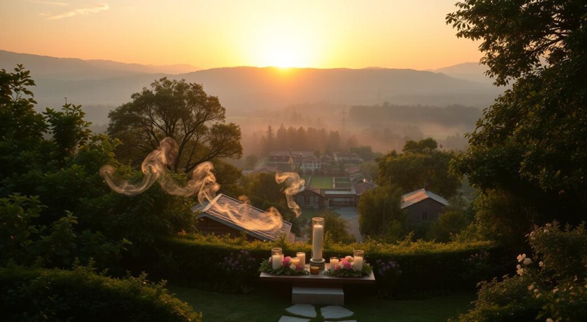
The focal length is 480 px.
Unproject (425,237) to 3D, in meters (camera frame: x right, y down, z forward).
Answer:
(12.08, 7.06, 43.88)

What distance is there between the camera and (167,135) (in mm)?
30344

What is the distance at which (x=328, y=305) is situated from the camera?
8750mm

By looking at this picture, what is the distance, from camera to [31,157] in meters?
10.4

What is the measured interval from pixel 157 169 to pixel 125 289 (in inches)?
200

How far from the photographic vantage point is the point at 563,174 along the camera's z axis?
30.8 feet

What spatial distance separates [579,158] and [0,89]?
13.4 metres

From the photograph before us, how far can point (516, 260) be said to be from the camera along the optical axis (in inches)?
402

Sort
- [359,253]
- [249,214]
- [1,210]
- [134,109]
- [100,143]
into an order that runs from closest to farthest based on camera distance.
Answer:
1. [1,210]
2. [359,253]
3. [100,143]
4. [249,214]
5. [134,109]

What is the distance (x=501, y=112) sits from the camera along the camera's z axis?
11688 mm

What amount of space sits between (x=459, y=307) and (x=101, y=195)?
7.67 m

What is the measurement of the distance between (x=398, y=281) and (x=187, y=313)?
507 cm

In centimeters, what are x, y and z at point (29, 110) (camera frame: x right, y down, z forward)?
(-669, -129, 1210)

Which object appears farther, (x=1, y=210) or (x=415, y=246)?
(x=415, y=246)

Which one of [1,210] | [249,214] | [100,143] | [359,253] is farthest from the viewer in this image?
[249,214]

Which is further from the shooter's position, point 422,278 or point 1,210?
point 422,278

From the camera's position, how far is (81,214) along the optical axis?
9625mm

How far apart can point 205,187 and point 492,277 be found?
11.0 metres

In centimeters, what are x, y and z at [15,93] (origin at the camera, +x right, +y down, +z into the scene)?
(-727, -177, 1248)

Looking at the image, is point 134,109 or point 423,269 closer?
point 423,269

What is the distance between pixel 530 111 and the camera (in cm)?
1001

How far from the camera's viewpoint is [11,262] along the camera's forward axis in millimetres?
6770

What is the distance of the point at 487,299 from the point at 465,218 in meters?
33.8
